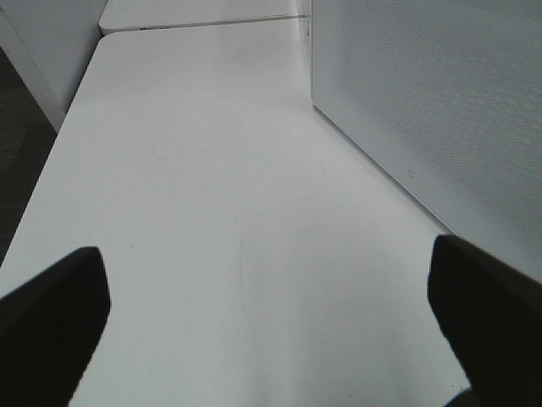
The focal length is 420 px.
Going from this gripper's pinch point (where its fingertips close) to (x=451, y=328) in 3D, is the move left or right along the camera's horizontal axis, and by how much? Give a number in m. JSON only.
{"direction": "right", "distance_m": 0.049}

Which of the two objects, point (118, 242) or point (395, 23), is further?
point (118, 242)

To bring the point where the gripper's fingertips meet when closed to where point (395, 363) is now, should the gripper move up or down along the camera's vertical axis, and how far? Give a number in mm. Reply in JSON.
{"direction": "down", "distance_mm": 114}

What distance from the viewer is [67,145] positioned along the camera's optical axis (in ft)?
1.782

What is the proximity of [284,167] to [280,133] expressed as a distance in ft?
0.189

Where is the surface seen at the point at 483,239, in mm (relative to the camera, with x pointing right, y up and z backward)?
(189, -48, -372)

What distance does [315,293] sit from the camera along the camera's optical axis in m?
0.387

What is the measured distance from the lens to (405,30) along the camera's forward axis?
0.342m

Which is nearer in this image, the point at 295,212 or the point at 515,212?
the point at 515,212

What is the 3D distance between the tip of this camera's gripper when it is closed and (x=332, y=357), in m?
0.261

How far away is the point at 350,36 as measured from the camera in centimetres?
40.9

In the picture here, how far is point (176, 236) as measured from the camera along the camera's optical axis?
440 millimetres

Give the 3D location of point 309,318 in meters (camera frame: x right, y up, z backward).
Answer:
(0.036, -0.118, -0.372)

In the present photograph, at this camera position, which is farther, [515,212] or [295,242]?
[295,242]

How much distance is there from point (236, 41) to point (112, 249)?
15.42 inches

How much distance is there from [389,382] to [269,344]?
0.331 ft

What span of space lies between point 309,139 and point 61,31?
389 millimetres

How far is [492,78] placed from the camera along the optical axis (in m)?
0.291

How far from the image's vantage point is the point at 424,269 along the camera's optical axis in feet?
1.294

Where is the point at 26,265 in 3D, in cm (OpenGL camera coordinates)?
(-24.8, -8.2, -43.1)

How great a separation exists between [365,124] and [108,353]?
13.20 inches

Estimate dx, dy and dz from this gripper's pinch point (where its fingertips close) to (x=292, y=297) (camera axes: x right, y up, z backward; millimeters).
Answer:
(21, -72, -266)

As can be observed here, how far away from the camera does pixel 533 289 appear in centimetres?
8.9

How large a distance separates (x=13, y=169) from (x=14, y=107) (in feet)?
1.263

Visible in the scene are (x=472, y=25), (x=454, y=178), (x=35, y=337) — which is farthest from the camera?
(x=454, y=178)

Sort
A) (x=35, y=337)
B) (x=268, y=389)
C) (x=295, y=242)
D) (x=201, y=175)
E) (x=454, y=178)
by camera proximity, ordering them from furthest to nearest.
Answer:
(x=201, y=175) > (x=295, y=242) > (x=454, y=178) > (x=268, y=389) > (x=35, y=337)

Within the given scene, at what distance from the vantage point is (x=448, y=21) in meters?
0.302
